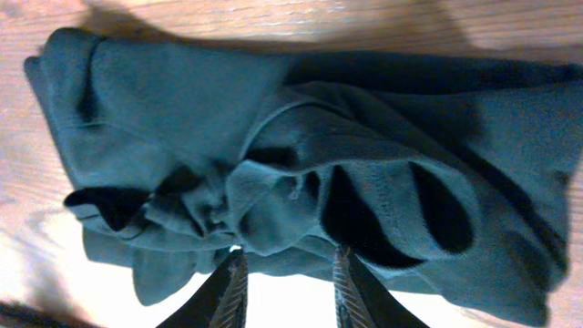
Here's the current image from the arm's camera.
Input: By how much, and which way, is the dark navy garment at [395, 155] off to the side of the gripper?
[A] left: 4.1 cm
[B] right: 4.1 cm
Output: B
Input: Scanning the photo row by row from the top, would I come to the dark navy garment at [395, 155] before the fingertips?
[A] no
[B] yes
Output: B
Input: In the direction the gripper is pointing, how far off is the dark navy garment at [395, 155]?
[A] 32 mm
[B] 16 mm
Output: A
